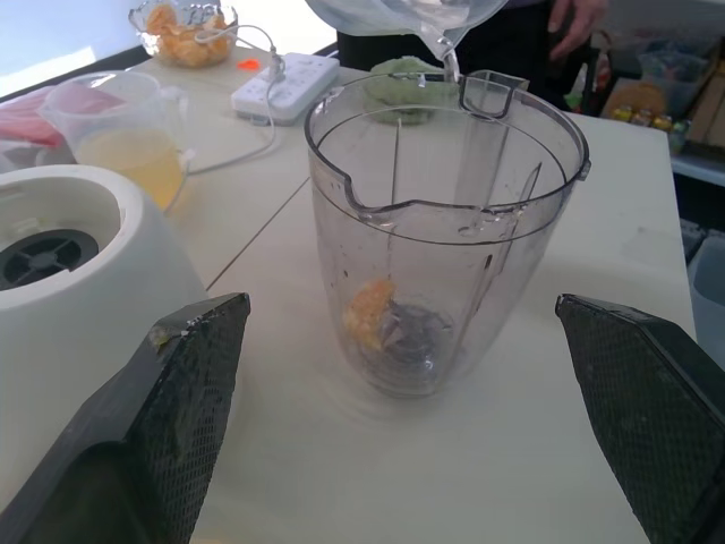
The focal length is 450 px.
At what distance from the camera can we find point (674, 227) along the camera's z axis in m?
0.452

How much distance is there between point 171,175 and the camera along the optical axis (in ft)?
1.448

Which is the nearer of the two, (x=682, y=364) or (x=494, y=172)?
(x=682, y=364)

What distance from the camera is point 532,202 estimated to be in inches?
6.34

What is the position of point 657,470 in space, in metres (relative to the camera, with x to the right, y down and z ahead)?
(0.045, 0.030, 0.067)

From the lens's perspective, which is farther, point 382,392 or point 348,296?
point 382,392

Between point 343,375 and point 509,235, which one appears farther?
point 343,375

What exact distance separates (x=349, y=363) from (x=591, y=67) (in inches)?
42.96

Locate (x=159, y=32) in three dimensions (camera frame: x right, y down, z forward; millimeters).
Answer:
(-308, -368, 670)

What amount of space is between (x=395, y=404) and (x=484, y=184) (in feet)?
0.506

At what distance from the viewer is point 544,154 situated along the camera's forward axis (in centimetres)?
22.1

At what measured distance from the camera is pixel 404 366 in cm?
26.5

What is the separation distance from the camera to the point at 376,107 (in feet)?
0.815

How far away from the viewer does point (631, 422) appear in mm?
73

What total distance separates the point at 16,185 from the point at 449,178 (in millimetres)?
234

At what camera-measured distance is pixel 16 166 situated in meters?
0.432

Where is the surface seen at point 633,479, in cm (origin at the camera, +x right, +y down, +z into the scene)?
(4.5, 3.4, 7.3)

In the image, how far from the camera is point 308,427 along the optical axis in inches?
11.30

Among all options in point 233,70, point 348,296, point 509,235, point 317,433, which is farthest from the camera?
point 233,70

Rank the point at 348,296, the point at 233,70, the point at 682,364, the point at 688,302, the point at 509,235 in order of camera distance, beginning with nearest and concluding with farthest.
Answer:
the point at 682,364 < the point at 509,235 < the point at 348,296 < the point at 688,302 < the point at 233,70

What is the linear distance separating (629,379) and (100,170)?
240 millimetres

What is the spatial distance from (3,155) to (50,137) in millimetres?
58
